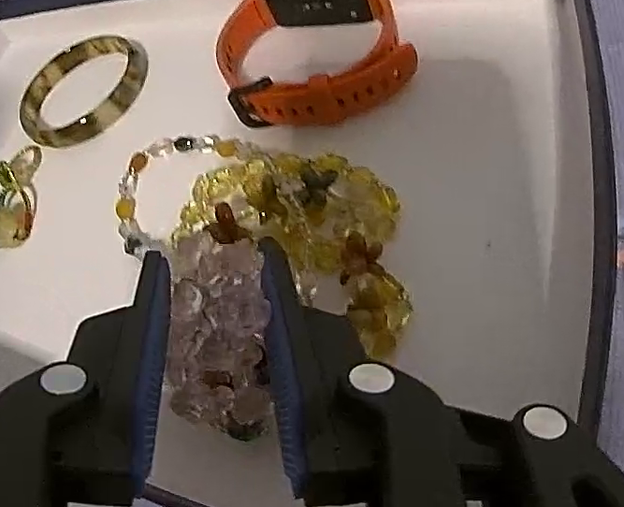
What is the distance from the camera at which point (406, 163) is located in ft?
0.564

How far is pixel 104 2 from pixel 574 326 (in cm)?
23.8

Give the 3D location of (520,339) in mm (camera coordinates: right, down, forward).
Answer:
(53, 23, 139)

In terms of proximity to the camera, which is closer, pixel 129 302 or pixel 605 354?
pixel 605 354

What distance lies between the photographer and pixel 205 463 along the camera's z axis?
144mm

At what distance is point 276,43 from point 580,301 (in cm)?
14.8

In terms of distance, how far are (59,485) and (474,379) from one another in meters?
0.101

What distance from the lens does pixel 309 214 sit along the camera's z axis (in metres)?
0.160

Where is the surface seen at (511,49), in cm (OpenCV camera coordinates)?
(7.0, -6.6, 18.0)

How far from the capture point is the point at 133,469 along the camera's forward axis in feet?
0.232

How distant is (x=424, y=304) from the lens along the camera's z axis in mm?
150

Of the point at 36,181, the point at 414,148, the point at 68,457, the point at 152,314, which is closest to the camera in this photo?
the point at 68,457

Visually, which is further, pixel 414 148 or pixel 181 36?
pixel 181 36

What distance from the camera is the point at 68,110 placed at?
0.757 ft

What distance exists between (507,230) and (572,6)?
7.6 centimetres

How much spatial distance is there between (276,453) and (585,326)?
0.260 ft

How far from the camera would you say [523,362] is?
13.6 centimetres

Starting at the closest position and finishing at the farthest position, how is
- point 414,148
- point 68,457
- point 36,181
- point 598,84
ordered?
point 68,457 → point 598,84 → point 414,148 → point 36,181

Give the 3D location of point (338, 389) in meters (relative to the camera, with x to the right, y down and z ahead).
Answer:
(0.004, 0.021, 0.085)

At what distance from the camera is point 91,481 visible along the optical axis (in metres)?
0.070

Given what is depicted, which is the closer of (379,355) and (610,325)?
(610,325)

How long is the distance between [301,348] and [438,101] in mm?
113

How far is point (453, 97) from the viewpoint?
7.00 inches
